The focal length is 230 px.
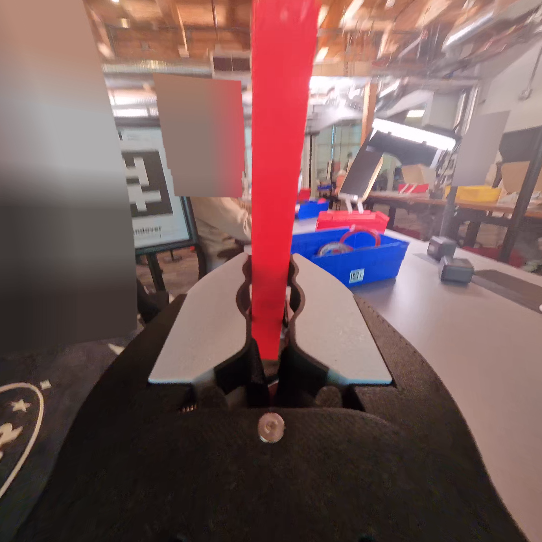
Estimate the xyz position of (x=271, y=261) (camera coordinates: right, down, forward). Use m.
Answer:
(0.001, -0.005, 0.117)

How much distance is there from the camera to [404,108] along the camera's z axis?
16.389ft

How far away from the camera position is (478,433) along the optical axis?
0.828 feet

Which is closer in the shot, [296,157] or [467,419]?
[296,157]

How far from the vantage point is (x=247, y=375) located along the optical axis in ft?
0.253

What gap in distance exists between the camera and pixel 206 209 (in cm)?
98.0

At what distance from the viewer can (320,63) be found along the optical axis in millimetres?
3935

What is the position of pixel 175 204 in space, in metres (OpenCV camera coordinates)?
(-0.240, -0.167, 0.569)

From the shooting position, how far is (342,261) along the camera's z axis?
0.523m

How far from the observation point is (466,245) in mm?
2249

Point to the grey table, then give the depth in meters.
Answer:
[439, 337], 0.396 meters

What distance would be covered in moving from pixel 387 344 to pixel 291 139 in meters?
0.080

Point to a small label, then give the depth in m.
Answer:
(356, 275), 0.564 m

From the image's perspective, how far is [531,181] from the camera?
122.1 cm

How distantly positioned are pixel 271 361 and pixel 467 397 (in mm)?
276

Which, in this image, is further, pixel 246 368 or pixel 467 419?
pixel 467 419

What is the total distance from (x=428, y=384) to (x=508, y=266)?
2.875ft

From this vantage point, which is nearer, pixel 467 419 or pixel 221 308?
pixel 221 308

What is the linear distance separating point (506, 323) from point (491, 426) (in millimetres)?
261
